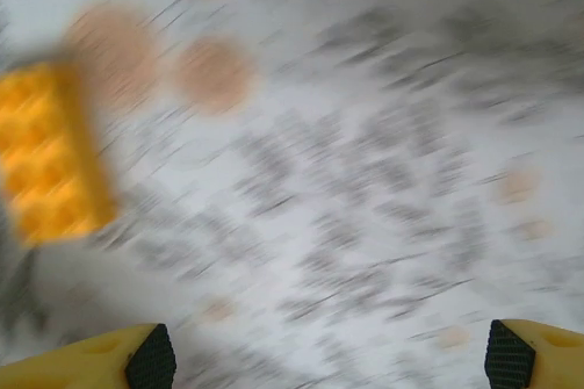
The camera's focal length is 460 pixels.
if the hand moves 0.04 meters straight ahead, does it still fall short of the orange brick
Write 1 for yes and 0 for no. 1
Tell me if the tool tip is pointed at the orange brick with no more than 0.05 meters of miss. Write 1 for yes and 0 for no. 0
